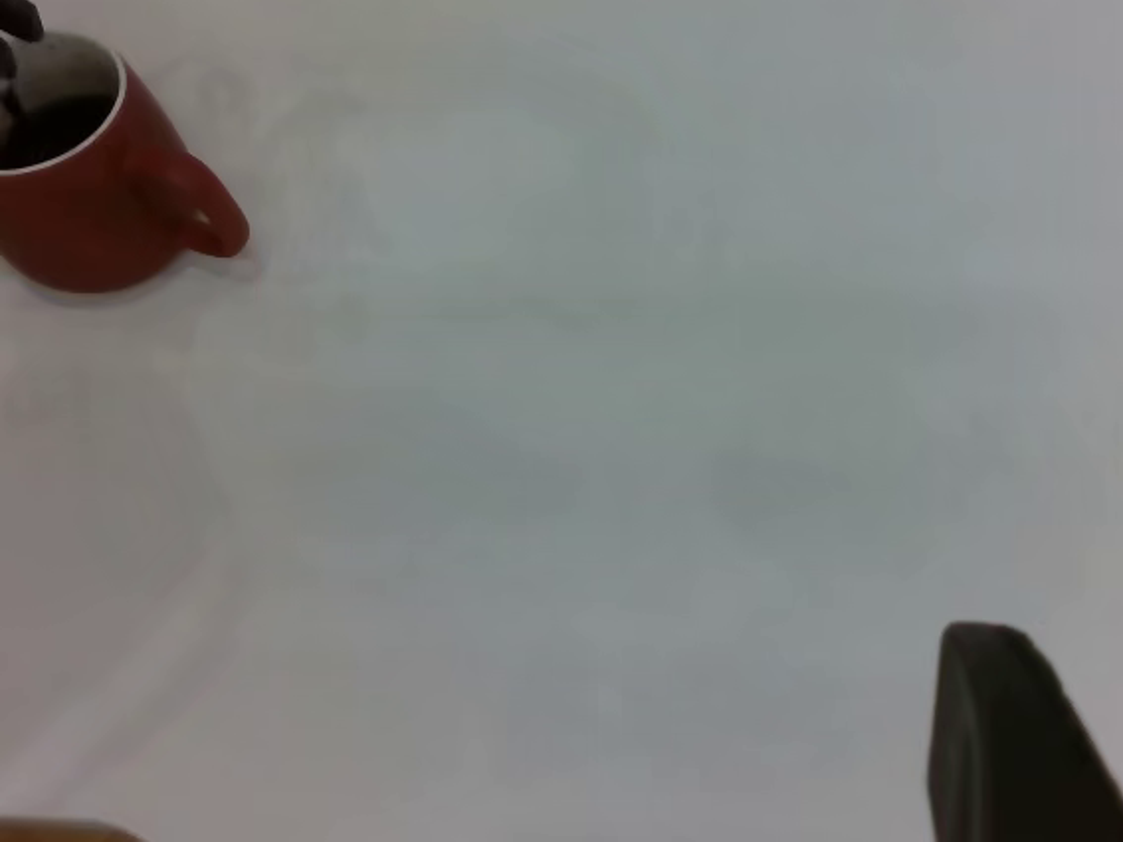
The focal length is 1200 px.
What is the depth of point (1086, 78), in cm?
62.7
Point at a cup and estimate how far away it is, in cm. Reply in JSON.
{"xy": [90, 189], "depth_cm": 50.7}
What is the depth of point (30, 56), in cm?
52.8
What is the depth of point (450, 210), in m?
0.577
